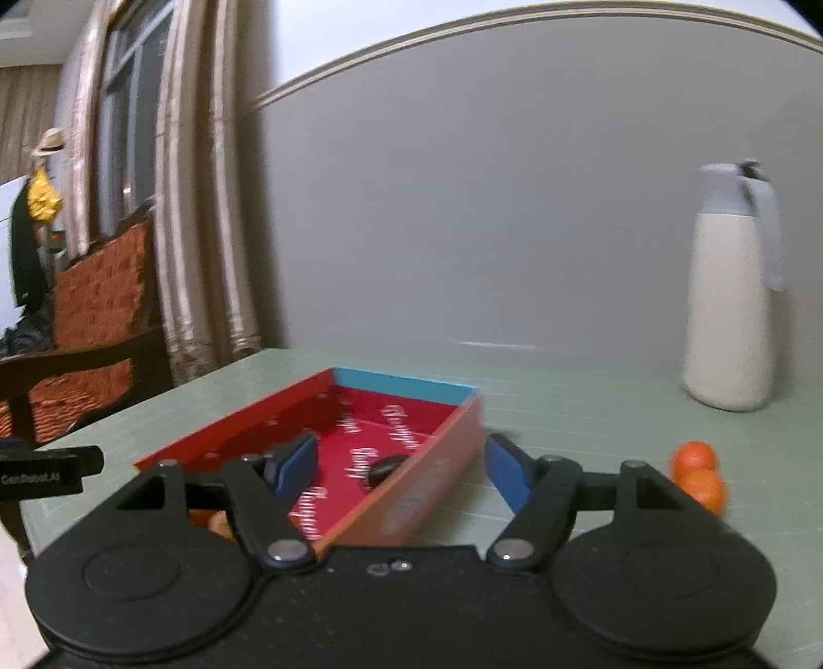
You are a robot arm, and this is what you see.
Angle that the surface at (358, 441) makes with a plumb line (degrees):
88°
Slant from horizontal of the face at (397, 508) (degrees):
87°
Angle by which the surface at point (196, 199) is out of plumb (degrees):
0°
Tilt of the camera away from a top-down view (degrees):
76°
